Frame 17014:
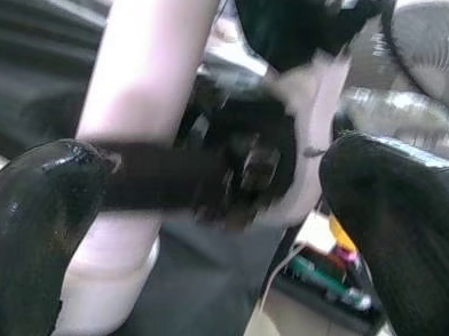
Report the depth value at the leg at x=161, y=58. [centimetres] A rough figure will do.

18

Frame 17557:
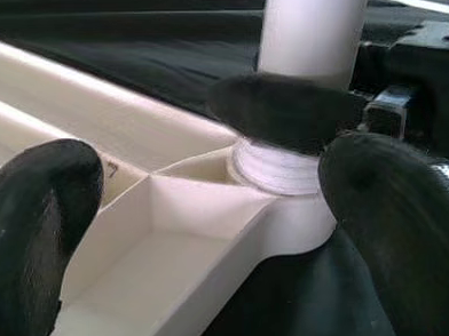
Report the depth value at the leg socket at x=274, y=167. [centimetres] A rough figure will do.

19

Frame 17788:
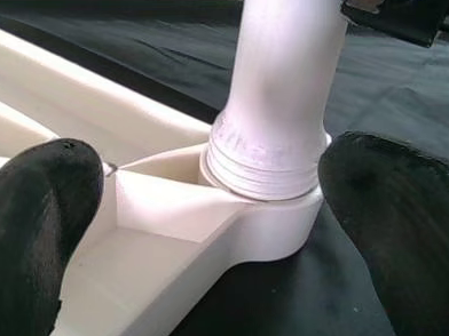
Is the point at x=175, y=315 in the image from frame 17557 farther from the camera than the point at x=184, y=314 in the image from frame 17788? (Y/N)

N

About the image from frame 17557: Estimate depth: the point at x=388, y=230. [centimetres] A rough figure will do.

8

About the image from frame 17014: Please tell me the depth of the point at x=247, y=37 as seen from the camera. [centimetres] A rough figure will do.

19

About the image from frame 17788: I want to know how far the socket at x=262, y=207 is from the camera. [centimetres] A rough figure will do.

19

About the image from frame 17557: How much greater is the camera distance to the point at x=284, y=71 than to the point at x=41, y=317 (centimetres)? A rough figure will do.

11

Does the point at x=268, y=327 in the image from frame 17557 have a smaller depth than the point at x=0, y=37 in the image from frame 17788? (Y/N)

Y

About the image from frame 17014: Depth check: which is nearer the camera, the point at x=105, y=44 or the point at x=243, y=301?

point at x=105, y=44

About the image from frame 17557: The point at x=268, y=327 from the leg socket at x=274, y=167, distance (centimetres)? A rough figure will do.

6

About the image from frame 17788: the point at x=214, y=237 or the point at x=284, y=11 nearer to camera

point at x=284, y=11

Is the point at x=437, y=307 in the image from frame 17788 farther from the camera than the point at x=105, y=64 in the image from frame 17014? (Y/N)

N

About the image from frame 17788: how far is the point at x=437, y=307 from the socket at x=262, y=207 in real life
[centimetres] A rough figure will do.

12

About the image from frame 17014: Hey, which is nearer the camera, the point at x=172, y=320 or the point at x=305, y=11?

point at x=305, y=11

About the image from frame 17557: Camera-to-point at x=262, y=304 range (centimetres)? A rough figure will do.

19

